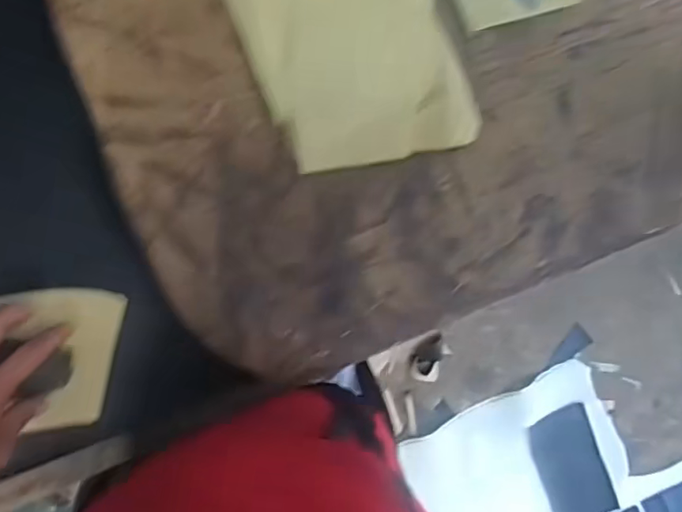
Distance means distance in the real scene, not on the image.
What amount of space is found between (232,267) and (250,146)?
0.113 m

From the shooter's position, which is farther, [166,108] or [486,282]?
[486,282]

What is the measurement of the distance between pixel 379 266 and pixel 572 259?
191 mm

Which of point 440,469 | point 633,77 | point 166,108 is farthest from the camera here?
point 440,469

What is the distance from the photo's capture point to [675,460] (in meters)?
1.497

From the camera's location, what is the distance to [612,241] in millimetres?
521

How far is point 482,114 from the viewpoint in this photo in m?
0.497

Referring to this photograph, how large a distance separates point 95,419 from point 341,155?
33.5 cm

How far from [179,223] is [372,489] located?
27.5 centimetres

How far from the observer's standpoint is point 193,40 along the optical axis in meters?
0.456

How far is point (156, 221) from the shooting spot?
47.1 centimetres

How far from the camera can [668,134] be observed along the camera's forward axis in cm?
51.2

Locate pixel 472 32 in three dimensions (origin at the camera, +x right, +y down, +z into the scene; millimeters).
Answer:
(123, -209, 484)

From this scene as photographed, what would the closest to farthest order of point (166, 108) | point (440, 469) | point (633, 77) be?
point (166, 108) → point (633, 77) → point (440, 469)

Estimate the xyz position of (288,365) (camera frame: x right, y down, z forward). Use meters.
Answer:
(-0.051, 0.103, 0.501)

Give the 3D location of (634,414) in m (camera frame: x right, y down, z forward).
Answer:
(0.789, 0.423, 1.491)

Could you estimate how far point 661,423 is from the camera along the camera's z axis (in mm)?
1482

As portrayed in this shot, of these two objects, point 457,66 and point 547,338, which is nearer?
point 457,66

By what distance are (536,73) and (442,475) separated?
1.208 metres

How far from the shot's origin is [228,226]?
0.480 meters

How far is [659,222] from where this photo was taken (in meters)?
0.528

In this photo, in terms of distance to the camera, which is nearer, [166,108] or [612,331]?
[166,108]

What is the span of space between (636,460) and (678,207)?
4.068ft
